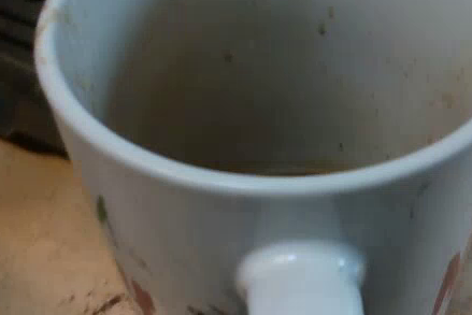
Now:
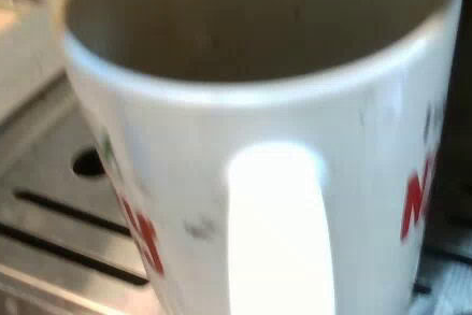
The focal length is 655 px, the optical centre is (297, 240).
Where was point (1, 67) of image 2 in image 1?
out of view
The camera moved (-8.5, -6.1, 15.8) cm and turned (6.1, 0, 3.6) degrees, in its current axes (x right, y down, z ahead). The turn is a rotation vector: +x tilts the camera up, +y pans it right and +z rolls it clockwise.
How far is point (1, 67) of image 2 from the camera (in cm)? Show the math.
Match in image 1: out of view, so can't triangulate
Estimated depth ~ 30.0 cm
